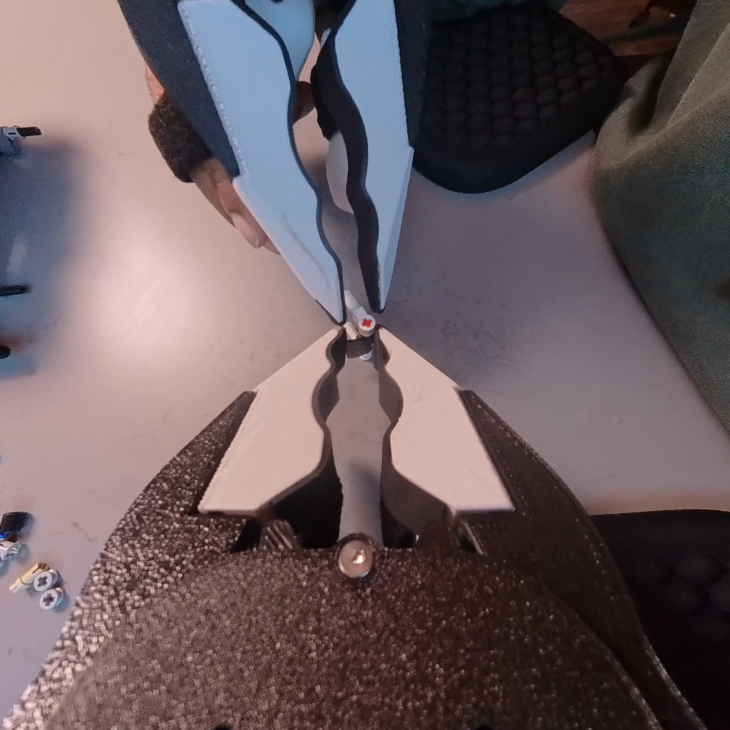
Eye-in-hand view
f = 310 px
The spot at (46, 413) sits 0.162 m from the camera.
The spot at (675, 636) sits 0.124 m from the camera.
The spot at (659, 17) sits 1.327 m from the camera.
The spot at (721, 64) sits 0.152 m from the camera.
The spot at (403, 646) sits 0.043 m from the camera.
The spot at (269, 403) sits 0.091 m from the camera.
